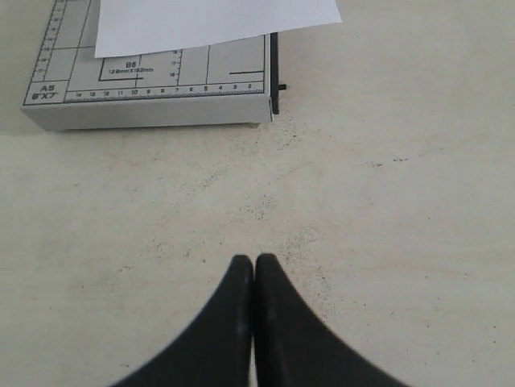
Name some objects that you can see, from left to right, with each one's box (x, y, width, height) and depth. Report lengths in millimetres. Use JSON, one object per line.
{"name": "gray paper cutter", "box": [22, 0, 262, 131], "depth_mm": 270}
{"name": "white paper sheet", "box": [96, 0, 245, 57], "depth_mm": 304}

